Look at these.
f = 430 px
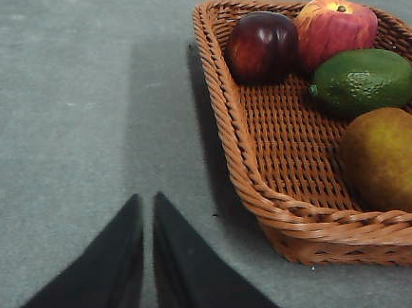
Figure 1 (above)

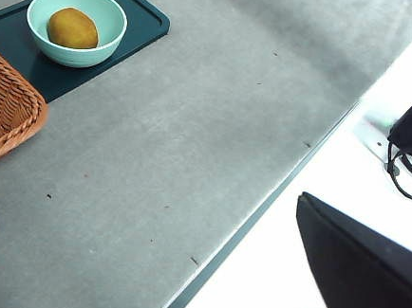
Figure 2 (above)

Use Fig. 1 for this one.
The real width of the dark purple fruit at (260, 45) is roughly 2.4 inches.
